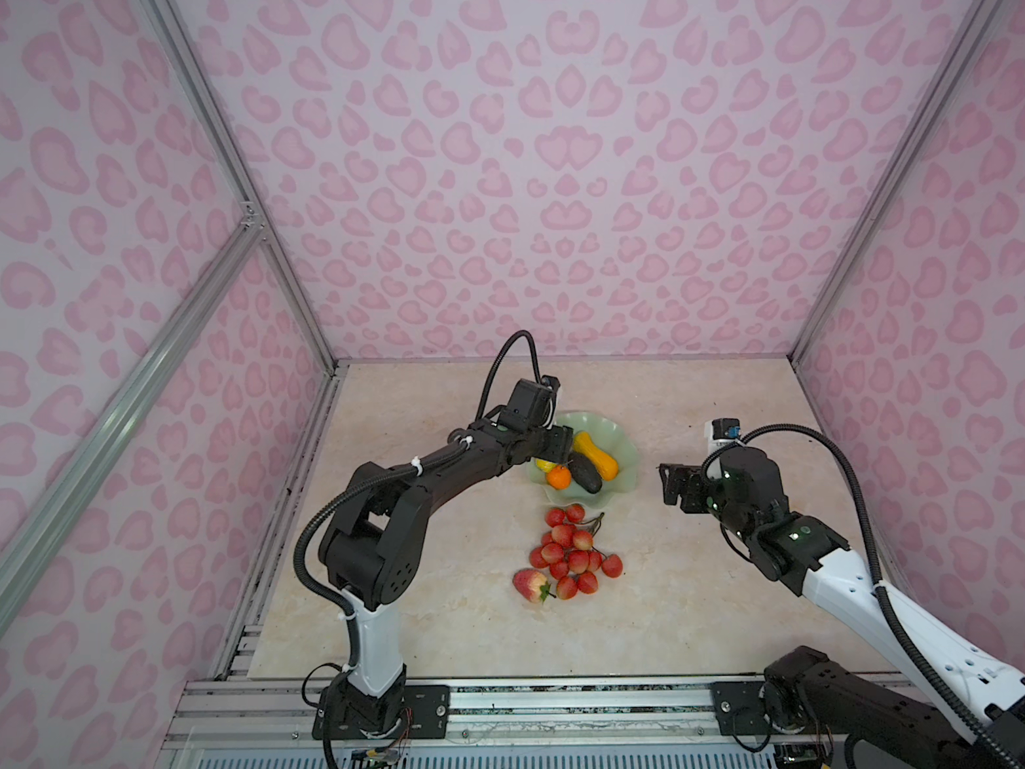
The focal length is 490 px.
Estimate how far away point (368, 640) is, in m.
0.568
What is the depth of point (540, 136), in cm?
87.4
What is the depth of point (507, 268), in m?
1.075
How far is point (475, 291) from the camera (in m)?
1.117
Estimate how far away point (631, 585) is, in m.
0.876
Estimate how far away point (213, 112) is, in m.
0.804
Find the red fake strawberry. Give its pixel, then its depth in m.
(534, 585), 0.834 m
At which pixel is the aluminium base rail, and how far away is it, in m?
(526, 716), 0.755 m
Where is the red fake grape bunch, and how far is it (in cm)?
(567, 551), 86.7 cm
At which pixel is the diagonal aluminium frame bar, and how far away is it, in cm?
(181, 319), 74.7 cm
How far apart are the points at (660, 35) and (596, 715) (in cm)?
106.2
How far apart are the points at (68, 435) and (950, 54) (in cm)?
136.0
